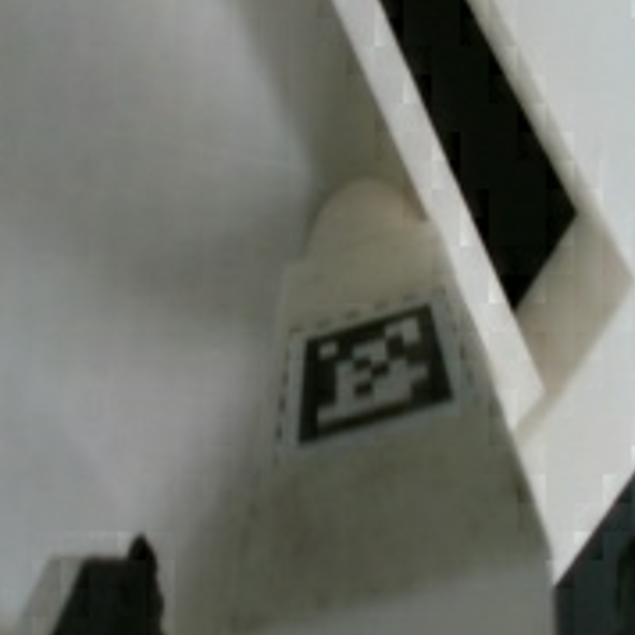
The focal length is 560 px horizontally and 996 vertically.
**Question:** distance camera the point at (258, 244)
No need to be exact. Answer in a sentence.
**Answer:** In camera coordinates, the point at (258, 244) has a depth of 137 mm.

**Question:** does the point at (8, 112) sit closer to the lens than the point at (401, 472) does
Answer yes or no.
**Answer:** No.

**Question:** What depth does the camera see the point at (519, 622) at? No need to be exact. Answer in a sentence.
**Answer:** From where the picture was taken, the point at (519, 622) is about 51 mm away.

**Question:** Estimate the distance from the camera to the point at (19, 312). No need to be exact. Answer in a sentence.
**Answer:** The point at (19, 312) sits 143 mm from the camera.

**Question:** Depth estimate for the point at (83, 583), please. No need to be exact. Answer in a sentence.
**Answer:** From the lens, the point at (83, 583) is about 79 mm away.

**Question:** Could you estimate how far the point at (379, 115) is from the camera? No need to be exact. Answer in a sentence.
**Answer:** The estimated depth of the point at (379, 115) from the camera is 130 mm.

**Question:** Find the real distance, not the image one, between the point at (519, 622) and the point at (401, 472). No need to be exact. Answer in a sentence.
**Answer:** The real-world distance between the point at (519, 622) and the point at (401, 472) is approximately 16 mm.

